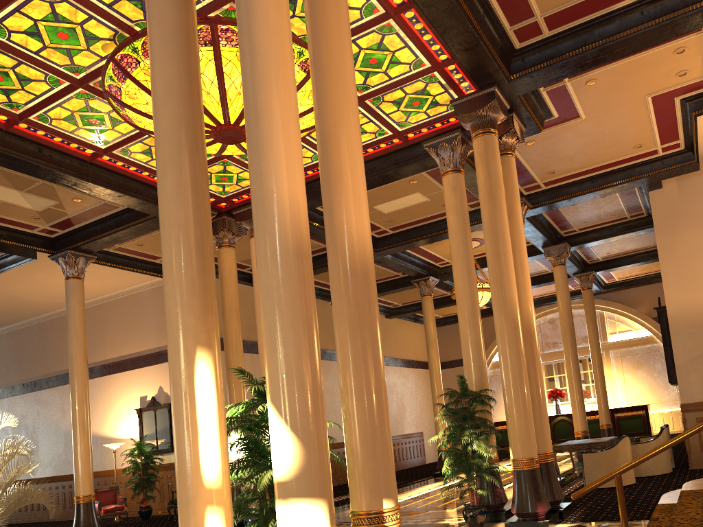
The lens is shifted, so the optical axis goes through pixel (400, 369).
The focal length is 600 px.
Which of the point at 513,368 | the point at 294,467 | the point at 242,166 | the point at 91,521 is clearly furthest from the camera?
the point at 91,521

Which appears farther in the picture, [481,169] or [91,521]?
[91,521]

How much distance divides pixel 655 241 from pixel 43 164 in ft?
51.8

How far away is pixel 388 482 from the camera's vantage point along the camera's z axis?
426 centimetres

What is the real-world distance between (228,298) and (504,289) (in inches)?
227

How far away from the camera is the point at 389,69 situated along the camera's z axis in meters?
7.86

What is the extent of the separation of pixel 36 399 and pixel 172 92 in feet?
57.5

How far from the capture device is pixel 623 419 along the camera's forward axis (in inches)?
808

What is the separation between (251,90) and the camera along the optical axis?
148 inches

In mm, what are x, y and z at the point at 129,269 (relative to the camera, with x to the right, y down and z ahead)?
(-6309, -2344, 13919)

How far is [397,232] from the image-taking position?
14.3 m

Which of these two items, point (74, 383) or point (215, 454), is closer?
point (215, 454)

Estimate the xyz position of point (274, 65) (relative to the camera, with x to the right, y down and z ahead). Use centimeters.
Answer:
(-81, -193, 378)

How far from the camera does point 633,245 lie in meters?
18.0

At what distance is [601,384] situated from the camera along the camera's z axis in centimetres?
1919

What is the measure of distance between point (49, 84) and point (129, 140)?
1476 millimetres

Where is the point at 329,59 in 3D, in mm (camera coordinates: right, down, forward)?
(-561, -2366, 4547)

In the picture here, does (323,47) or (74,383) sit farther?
(74,383)

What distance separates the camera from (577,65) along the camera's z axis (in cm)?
776

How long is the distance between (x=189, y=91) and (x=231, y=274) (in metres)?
7.40

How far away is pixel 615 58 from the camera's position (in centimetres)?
771

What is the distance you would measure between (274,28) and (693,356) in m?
11.0

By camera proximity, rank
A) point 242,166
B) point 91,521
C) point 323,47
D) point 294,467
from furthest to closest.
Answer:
point 91,521 → point 242,166 → point 323,47 → point 294,467
